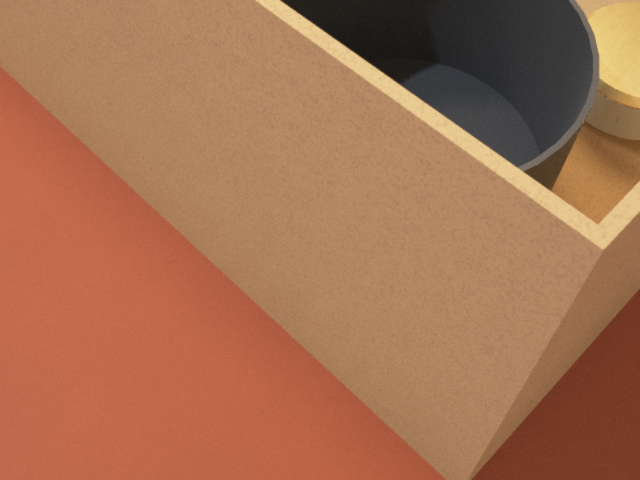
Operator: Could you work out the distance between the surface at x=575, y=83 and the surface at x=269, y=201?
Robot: 18.3 cm.
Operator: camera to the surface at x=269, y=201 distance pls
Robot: 30.2 cm.
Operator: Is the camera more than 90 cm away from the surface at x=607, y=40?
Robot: No.
